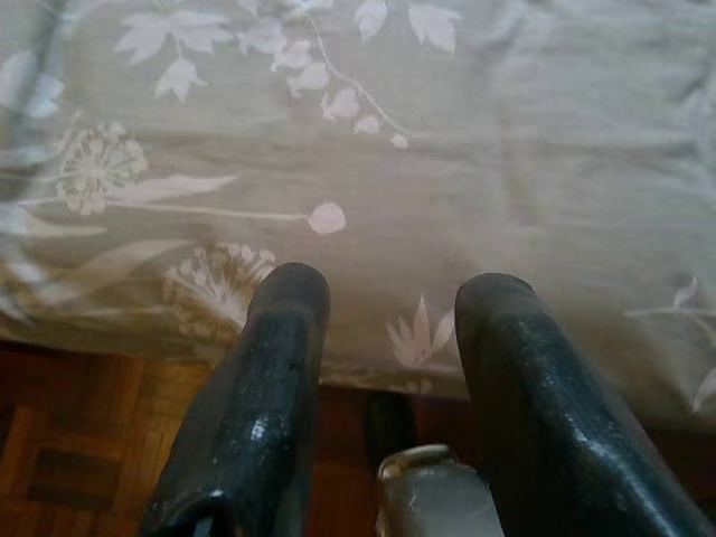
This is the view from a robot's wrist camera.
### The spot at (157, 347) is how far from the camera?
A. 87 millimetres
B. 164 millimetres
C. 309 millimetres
C. 309 millimetres

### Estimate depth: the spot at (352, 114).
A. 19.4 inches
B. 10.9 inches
B. 10.9 inches

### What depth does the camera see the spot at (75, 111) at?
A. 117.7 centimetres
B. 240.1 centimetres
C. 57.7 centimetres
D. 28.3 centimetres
D. 28.3 centimetres

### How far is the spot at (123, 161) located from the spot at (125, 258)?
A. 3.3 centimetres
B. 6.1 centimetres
B. 6.1 centimetres

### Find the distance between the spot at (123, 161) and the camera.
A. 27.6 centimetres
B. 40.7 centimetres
A. 27.6 centimetres

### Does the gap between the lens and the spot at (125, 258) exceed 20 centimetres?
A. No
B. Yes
B. Yes

